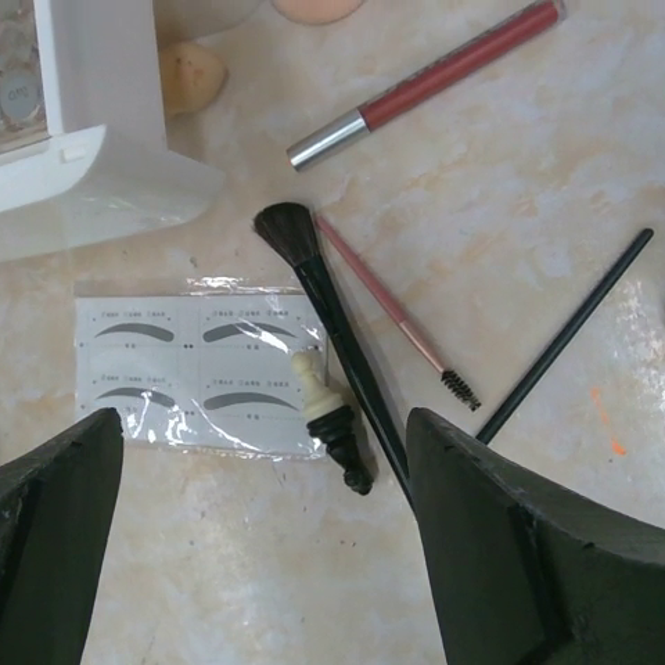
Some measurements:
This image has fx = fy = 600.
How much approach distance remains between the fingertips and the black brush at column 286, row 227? 148 millimeters
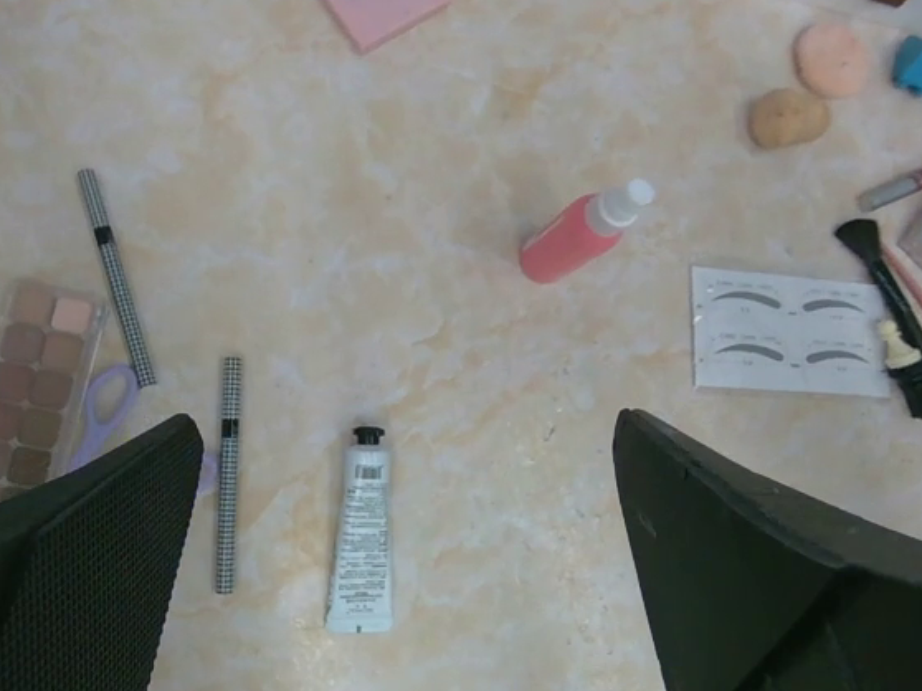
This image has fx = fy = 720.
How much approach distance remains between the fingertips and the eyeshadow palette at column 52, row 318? 179 millimeters
